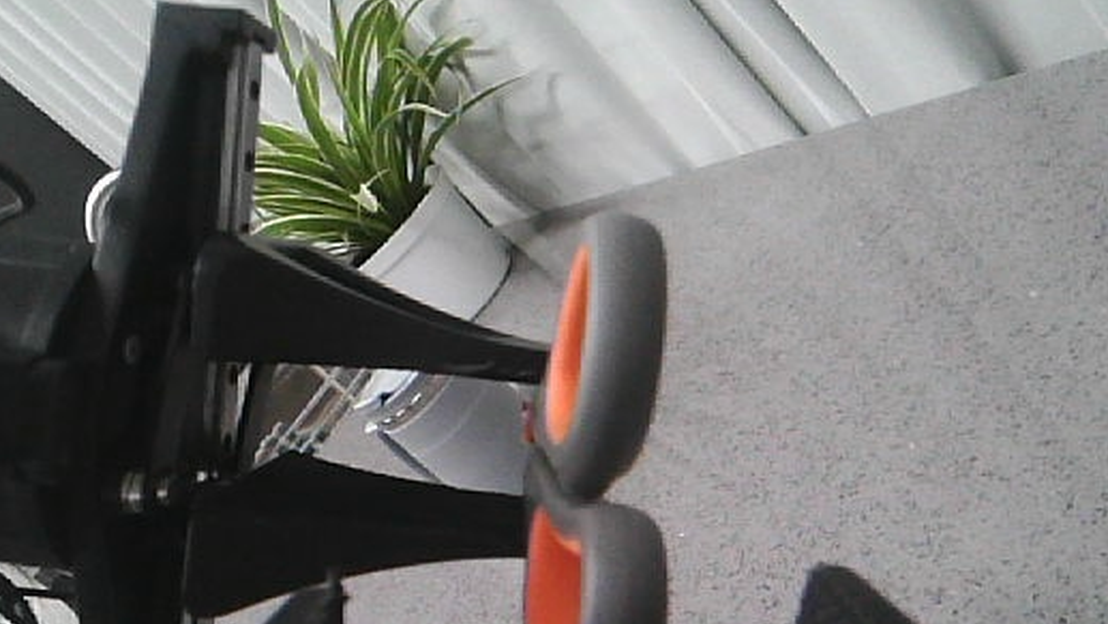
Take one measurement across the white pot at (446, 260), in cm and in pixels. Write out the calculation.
Real size ≈ 12.3 cm
Opposite edges: (403, 224), (489, 299)
Size in the image = √((489 - 403)² + (299 - 224)²) = 114 px
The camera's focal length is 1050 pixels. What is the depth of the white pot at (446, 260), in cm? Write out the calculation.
Depth = focal length × real size / size in the image = 1050 × 12.3 / 114 = 113.3 cm
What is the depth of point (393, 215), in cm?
114.5
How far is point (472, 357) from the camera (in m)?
0.237
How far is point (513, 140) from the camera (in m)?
1.133
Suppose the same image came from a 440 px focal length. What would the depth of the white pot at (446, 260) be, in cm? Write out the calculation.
Depth = focal length × real size / size in the image = 440 × 12.3 / 114 = 47.5 cm
